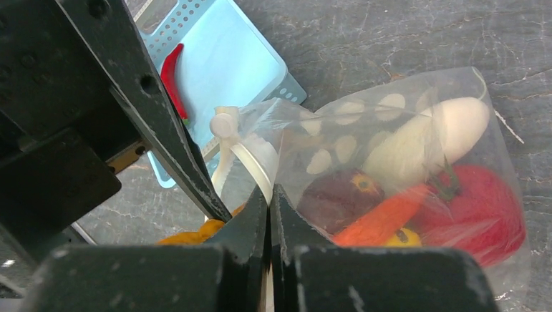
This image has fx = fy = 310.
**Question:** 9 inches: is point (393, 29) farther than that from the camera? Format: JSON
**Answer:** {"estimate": true}

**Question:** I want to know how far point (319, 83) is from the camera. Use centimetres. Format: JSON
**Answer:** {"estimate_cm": 39.4}

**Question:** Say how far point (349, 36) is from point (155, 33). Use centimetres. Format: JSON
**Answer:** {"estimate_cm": 32.5}

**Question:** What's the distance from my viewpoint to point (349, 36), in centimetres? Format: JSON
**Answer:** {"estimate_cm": 38.7}

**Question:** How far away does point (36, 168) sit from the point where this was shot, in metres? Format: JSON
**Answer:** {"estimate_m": 0.134}

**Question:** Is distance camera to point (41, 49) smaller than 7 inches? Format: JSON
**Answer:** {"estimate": true}

